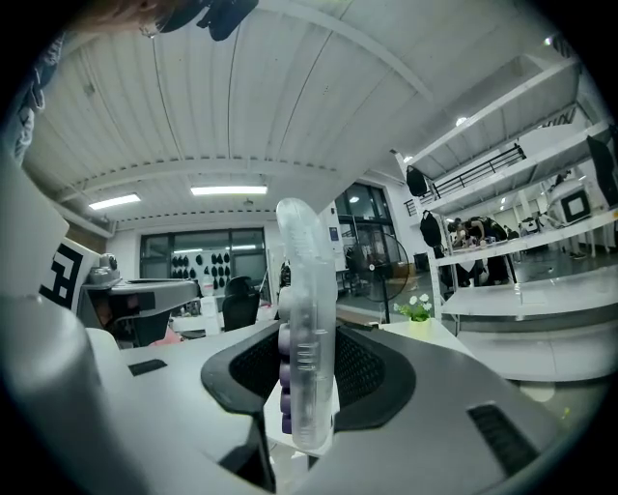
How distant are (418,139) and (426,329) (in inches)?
251.42

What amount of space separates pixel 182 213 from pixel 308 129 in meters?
3.416

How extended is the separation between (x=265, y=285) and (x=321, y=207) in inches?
98.36

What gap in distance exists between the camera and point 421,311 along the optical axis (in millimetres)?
475

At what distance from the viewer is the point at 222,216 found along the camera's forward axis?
334.0 cm

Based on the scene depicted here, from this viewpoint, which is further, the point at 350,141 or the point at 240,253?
the point at 240,253

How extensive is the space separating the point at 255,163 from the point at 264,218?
1.920m

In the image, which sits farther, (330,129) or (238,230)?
(238,230)

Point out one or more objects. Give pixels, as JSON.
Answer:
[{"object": "calculator", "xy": [306, 320]}]

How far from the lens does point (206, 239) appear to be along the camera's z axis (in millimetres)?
3363

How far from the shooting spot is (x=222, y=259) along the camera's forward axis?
3.432 metres

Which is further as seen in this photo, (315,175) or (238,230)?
(238,230)

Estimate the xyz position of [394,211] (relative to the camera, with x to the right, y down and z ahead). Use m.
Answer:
(3.949, -1.817, 6.238)

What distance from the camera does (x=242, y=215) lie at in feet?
11.645

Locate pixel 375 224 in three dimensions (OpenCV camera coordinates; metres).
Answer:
(2.791, -1.081, 5.995)

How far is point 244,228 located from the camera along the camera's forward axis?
12.533 ft

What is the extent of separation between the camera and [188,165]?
1.537 meters

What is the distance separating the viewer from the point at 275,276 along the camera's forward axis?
135.73 inches
